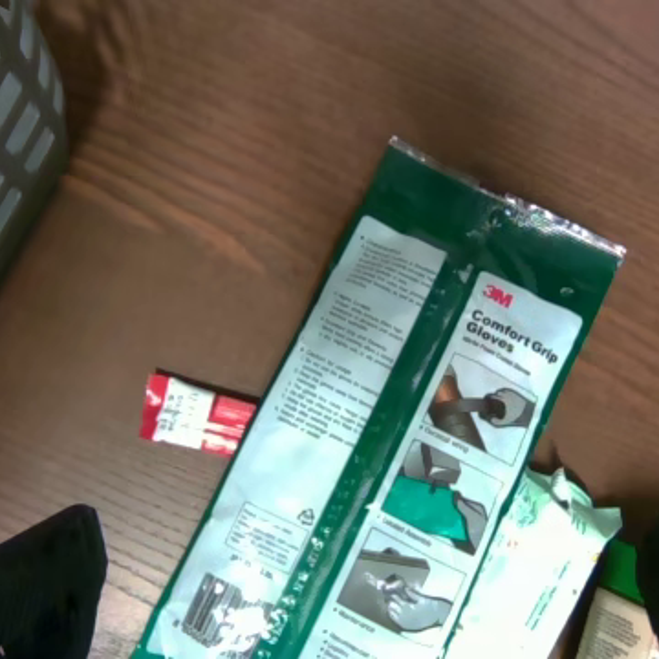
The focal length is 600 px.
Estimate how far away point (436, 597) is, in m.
0.281
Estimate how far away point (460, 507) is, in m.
0.286
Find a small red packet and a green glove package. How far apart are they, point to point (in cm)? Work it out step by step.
Small red packet: pixel (198, 418), depth ≈ 30.0 cm
Green glove package: pixel (359, 504), depth ≈ 29.0 cm
Difference across the image ≈ 9.1 cm
Depth difference = 30.0 − 29.0 = 1.0 cm
Straight-line distance = √(difference across the image² + depth difference²) = √(9.1² + 1.0²) = 9.2 cm
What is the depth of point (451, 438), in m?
0.292
